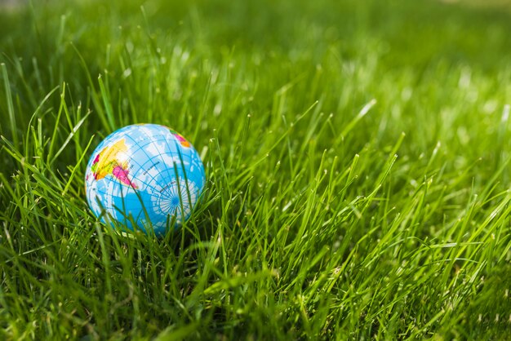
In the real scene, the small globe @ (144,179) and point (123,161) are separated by 0.016 m, point to point.
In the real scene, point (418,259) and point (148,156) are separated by 0.173 m, point to point.
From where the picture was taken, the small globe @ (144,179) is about 0.433 m away.
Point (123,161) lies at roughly 0.436 m from the camera.
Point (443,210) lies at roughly 0.530 m from the camera.
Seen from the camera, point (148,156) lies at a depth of 0.437 m.
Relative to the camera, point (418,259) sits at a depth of 0.451 m.
